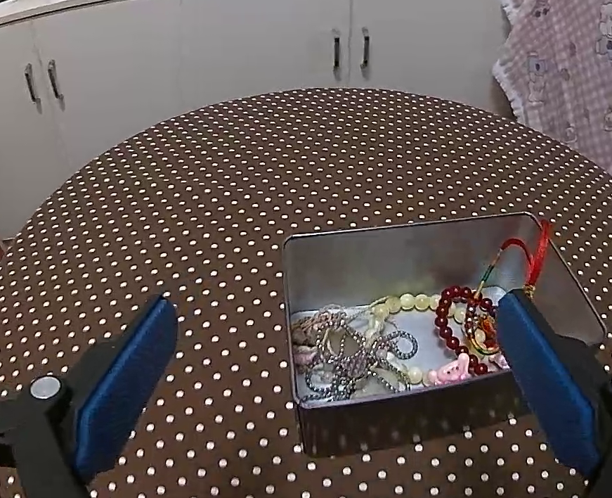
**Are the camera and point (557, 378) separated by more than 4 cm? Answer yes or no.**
yes

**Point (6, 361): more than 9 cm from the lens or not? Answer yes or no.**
yes

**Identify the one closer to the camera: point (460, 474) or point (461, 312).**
Point (460, 474) is nearer.

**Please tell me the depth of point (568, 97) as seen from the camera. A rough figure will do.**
Roughly 81 cm from the viewpoint.

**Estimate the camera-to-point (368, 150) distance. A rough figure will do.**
That's 38 cm.

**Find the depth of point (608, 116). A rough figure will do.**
It's about 69 cm away.

